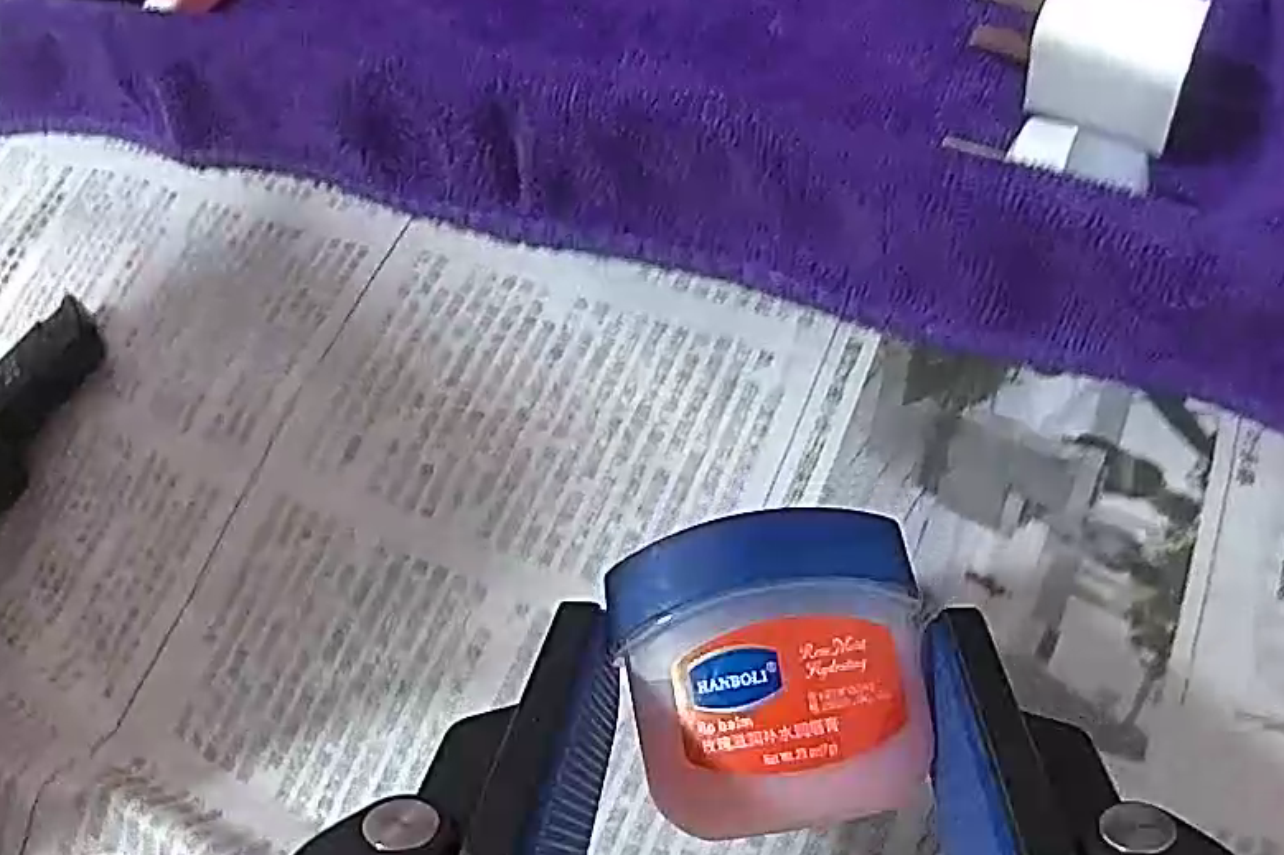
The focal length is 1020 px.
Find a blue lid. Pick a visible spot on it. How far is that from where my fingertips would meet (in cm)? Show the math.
Where the fingertips would meet: pixel (780, 656), depth ≈ 12.9 cm
Blue lid: pixel (735, 552), depth ≈ 11.0 cm
Forward = object depth − fingertip depth = 11.0 − 12.9 = -1.9 cm
Right of the fingertips ≈ -0.5 cm
Down from the fingertips ≈ -1.7 cm
Total distance = √(forward² + right² + down²) = √((-1.9)² + (-0.5)² + (-1.7)²) = 2.6 cm
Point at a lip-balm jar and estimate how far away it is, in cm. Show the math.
Position in the image: (763, 635)
Edges: (632, 699), (921, 641)
Size in pixels = √((921 − 632)² + (699 − 641)²) = 295 px
Physical size ≈ 3.3 cm
Distance from the camera = focal length × physical size / size in pixels = 1020 × 3.3 / 295 = 11.4 cm
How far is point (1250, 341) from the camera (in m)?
0.141
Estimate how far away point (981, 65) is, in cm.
19.7
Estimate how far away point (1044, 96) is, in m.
0.175
